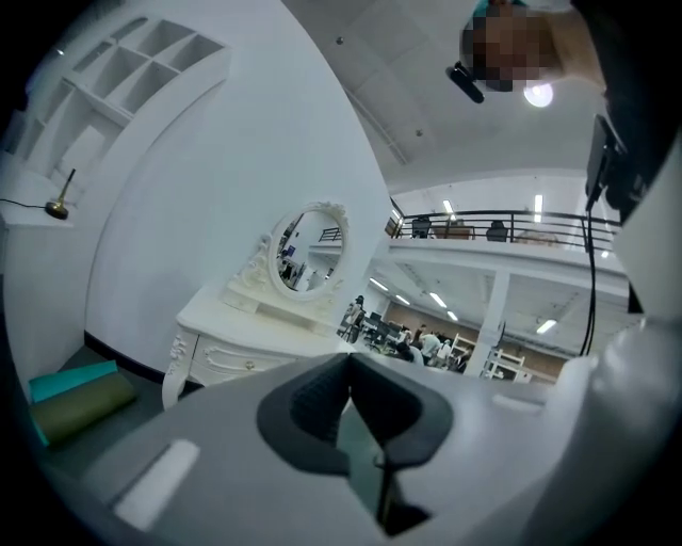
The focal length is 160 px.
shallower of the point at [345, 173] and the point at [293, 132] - The point at [293, 132]
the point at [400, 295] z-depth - 18.6 ft
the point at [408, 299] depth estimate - 18.6 ft
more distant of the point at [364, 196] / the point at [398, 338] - The point at [398, 338]
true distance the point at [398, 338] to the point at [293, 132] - 19.4 ft
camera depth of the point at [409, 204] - 17.0 ft
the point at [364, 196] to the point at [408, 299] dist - 17.3 ft
